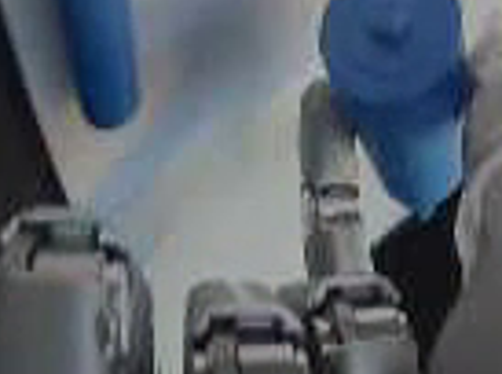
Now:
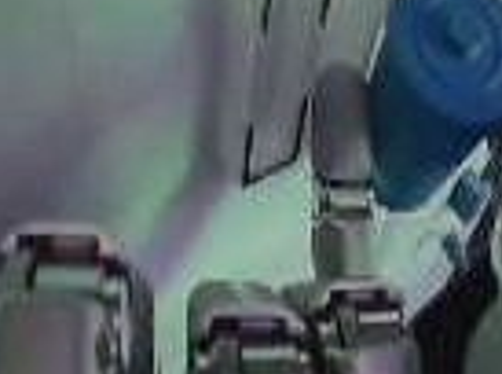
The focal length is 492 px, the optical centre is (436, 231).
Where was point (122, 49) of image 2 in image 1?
out of view
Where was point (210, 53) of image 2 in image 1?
out of view
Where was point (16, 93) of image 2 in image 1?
out of view
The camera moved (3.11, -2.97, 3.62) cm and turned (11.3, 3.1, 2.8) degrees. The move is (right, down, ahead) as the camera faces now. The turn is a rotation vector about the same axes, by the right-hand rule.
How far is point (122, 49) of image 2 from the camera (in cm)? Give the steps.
In image 1: out of view, so can't triangulate
Estimated depth ≈ 8.4 cm
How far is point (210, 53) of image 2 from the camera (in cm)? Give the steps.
In image 1: out of view, so can't triangulate
Estimated depth ≈ 10.3 cm
